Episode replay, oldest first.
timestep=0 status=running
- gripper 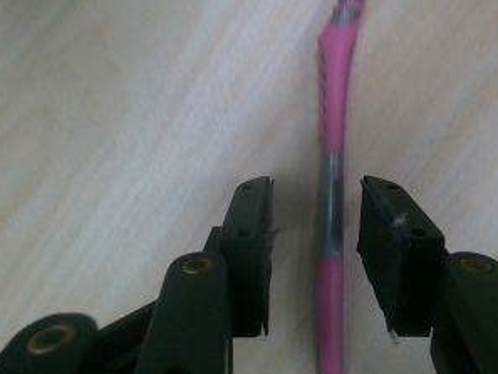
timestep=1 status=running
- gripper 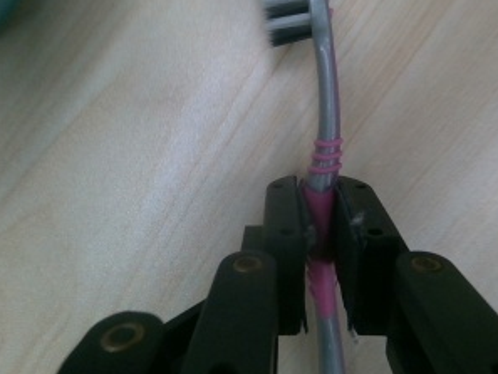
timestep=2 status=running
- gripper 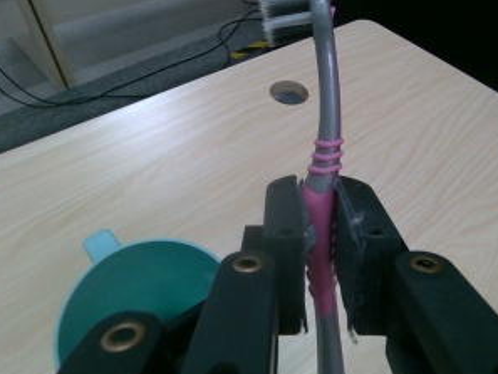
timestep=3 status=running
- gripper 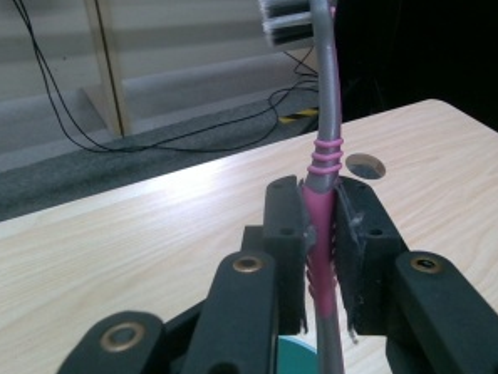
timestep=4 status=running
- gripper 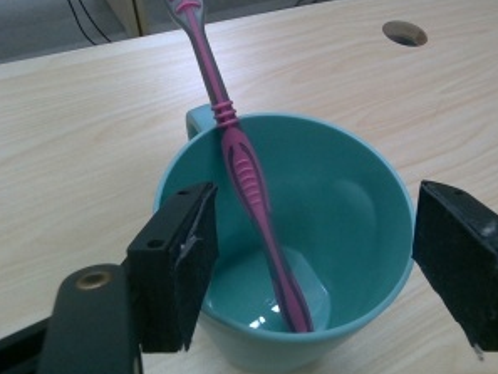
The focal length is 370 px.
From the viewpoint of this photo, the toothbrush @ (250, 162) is 14.2 centimeters away.
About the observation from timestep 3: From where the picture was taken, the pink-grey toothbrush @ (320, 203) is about 9.4 centimeters away.
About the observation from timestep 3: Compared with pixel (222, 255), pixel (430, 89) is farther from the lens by 91.6 centimeters.
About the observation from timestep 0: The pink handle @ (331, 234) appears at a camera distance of 11.6 centimeters.
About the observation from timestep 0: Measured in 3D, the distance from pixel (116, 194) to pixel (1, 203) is 3.7 centimeters.
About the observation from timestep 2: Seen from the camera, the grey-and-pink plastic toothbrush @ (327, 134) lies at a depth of 9.0 centimeters.
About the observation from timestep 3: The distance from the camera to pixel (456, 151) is 46.3 centimeters.
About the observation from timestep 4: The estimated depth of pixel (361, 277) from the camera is 15.8 centimeters.
